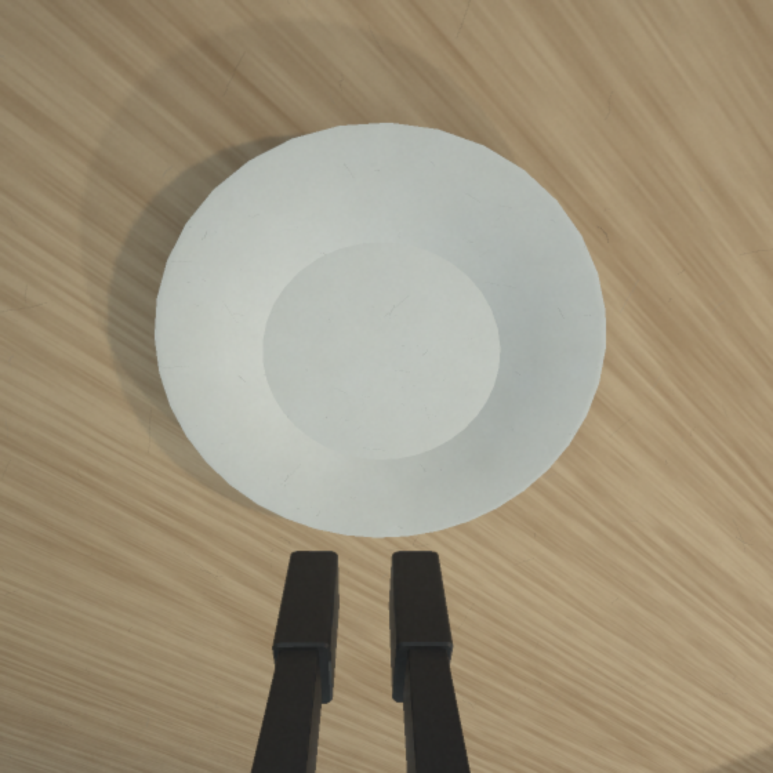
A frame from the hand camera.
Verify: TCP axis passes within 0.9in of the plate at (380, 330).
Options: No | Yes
Yes

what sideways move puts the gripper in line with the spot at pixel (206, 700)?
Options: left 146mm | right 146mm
left 146mm

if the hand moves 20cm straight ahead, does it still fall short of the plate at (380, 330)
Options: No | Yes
No

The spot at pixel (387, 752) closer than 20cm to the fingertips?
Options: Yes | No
No

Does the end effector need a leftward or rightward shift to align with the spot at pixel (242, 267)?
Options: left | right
left

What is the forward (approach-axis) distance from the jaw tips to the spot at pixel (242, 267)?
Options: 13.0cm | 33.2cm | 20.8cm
13.0cm

